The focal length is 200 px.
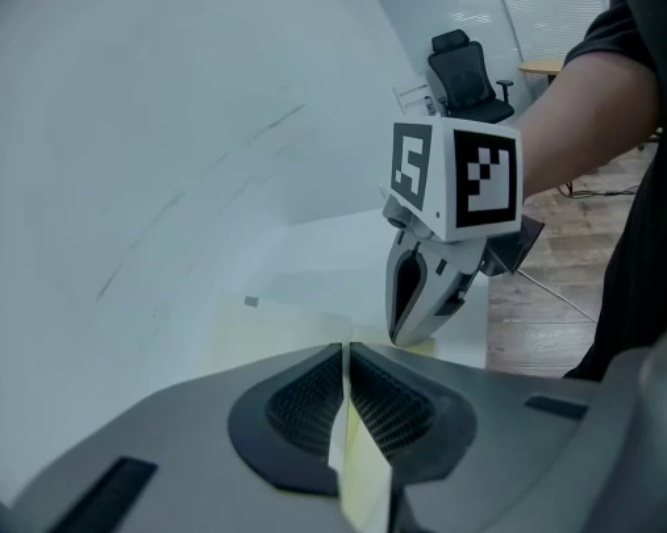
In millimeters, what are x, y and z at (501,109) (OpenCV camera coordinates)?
(1339, -1223, 987)

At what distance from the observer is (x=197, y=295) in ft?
1.637

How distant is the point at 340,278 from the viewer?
409 mm

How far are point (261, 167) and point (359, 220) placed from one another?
41.8cm

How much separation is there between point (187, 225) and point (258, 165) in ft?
1.039

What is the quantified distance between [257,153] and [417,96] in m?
2.043

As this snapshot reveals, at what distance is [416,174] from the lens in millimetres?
110

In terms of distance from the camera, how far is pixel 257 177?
623mm

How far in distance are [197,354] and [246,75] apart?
3.192 ft

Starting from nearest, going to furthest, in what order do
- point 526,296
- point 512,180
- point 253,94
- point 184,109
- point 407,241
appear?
point 512,180 < point 407,241 < point 184,109 < point 253,94 < point 526,296

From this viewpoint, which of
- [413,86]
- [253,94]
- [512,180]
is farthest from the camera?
[413,86]

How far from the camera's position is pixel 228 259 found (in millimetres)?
566

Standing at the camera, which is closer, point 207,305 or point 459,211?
point 459,211

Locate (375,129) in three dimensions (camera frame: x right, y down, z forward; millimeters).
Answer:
(309, -1022, 1266)

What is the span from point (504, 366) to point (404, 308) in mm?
914

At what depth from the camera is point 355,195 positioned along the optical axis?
1068 mm

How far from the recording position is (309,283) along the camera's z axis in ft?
1.478

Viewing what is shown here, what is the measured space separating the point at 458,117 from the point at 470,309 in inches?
73.82

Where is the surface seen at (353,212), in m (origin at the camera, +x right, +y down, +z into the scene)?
(0.106, -0.291, 1.042)

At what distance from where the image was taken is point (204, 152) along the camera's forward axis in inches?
18.98

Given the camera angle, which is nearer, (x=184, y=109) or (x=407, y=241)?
(x=407, y=241)

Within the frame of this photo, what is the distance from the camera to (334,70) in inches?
35.65

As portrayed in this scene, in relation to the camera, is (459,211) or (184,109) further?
(184,109)
